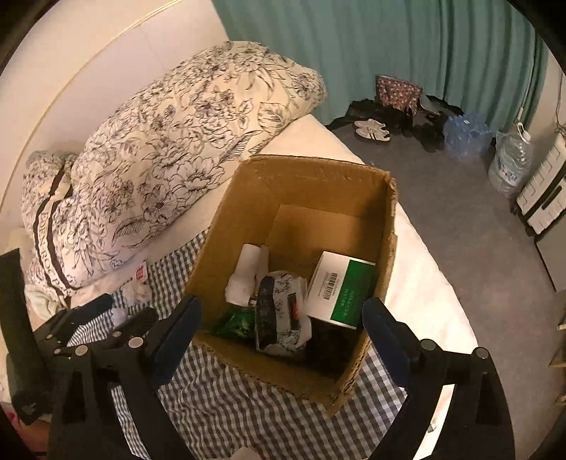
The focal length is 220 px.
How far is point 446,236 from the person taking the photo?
803 millimetres

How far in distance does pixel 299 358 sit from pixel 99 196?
569mm

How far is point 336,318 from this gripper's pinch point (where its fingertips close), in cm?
12.9

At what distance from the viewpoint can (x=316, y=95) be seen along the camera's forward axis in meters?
0.419

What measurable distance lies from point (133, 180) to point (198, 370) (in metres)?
0.433

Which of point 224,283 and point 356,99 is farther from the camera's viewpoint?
point 356,99

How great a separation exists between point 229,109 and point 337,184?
30.2 cm

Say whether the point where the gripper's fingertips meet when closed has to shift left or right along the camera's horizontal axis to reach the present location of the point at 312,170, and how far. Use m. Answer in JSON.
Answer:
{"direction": "right", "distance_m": 0.037}

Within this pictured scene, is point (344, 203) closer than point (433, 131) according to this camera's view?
Yes

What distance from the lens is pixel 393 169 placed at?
1.026m

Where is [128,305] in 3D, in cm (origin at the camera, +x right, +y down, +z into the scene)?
(-38.2, 16.8, 41.9)

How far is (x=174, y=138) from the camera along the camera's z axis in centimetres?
42.2

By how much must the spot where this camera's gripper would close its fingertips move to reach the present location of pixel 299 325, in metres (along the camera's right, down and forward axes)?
(0.018, 0.068, 0.116)

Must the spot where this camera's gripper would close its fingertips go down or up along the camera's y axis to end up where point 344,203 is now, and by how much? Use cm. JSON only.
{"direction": "up", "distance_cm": 8.9}

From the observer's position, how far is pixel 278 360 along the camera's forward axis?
0.242 m

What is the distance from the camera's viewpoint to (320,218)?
0.370 m

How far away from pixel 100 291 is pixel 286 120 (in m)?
0.710

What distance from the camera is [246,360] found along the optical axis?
0.714 ft

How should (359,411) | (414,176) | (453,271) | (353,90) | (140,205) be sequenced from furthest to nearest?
(353,90)
(414,176)
(453,271)
(140,205)
(359,411)

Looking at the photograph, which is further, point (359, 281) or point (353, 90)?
point (353, 90)

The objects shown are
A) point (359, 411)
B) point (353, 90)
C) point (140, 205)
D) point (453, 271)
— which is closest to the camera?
point (359, 411)

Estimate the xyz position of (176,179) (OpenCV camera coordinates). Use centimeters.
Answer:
(-23.5, -12.6, 42.7)

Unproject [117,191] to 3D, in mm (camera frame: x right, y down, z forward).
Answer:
(-397, -111, 403)

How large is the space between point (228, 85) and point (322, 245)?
0.401 meters

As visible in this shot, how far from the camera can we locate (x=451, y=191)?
0.877 metres

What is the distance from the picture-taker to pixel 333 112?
1.185 metres

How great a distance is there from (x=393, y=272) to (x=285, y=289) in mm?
170
